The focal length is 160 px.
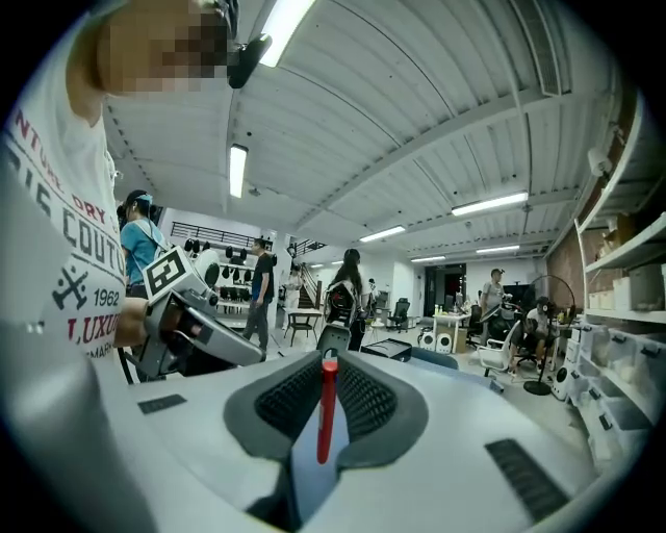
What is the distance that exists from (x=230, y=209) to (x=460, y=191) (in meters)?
4.653

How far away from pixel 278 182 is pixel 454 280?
18.958 ft

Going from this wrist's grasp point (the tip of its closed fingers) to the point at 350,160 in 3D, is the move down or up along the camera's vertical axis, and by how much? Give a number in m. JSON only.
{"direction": "up", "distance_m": 1.528}

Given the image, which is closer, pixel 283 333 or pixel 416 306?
pixel 283 333

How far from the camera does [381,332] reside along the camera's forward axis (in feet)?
14.135

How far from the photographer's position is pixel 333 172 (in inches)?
83.69

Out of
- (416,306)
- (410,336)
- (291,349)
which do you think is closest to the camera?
(291,349)

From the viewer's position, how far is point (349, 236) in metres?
4.528

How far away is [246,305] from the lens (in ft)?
9.567

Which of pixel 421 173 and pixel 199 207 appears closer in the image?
pixel 421 173

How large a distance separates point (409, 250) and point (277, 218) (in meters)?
4.147

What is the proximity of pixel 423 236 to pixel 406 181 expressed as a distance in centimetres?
243.2

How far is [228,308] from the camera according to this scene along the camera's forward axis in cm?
349.9

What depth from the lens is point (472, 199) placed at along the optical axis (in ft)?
6.898

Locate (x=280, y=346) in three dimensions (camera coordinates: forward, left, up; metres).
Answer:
(2.547, 0.928, -1.355)

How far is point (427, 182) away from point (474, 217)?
126.4 cm

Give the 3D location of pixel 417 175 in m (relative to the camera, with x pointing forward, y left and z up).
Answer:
(1.932, -1.239, 1.377)

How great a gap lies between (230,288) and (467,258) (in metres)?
6.707

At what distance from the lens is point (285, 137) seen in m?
1.524

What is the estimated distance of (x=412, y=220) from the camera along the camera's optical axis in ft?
10.678

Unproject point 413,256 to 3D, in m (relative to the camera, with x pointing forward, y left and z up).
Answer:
(4.885, -2.685, 0.431)

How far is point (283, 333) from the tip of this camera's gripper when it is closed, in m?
3.590

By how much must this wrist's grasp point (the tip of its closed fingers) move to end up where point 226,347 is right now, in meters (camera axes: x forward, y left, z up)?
(0.043, 0.115, -0.036)

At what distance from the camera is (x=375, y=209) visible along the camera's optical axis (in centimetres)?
304.3

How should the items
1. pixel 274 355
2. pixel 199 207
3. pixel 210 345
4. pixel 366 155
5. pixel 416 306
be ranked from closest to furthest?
pixel 210 345 → pixel 366 155 → pixel 274 355 → pixel 199 207 → pixel 416 306

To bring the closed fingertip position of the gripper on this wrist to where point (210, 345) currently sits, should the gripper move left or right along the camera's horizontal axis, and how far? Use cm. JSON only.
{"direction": "left", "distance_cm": 13.3}

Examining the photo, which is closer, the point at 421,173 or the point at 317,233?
the point at 421,173
